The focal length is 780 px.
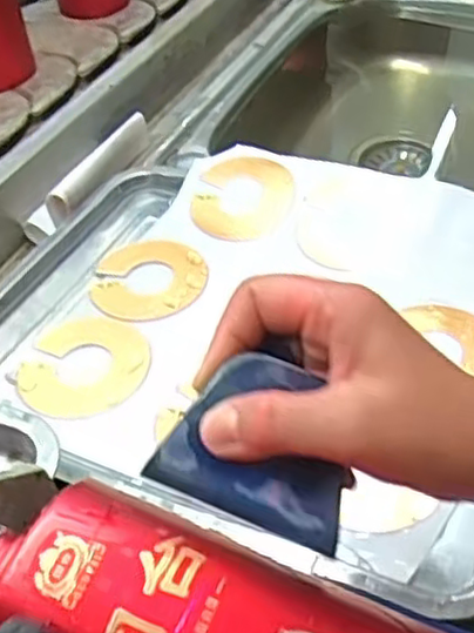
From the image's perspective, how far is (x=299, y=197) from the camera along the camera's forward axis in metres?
0.595

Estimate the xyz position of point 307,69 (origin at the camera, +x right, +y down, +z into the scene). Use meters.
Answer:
(0.083, -0.290, 0.897)

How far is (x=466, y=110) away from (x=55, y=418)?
1.817 feet

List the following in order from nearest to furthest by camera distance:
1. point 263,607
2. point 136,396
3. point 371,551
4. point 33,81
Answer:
point 263,607 < point 371,551 < point 136,396 < point 33,81

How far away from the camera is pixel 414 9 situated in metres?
0.896

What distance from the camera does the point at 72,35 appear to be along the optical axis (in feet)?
2.790

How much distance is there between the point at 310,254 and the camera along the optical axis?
581 millimetres

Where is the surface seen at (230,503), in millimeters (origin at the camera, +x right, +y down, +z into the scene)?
(-2, 68, 294)

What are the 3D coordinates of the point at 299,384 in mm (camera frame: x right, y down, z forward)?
(24, 26, 298)

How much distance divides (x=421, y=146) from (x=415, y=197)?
224 millimetres

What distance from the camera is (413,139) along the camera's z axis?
774 millimetres

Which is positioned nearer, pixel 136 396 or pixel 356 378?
pixel 356 378

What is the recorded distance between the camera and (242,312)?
0.303 metres

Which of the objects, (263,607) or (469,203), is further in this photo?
(469,203)

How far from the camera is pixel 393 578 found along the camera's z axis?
1.228 ft

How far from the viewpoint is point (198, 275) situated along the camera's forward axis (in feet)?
1.858

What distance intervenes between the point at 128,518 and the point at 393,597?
0.144 m

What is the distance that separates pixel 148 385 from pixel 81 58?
458mm

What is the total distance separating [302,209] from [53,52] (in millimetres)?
398

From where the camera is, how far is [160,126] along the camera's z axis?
2.659 feet

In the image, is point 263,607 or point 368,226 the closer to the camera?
point 263,607

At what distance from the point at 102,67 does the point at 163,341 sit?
0.383 metres

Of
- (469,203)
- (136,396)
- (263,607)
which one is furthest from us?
(469,203)
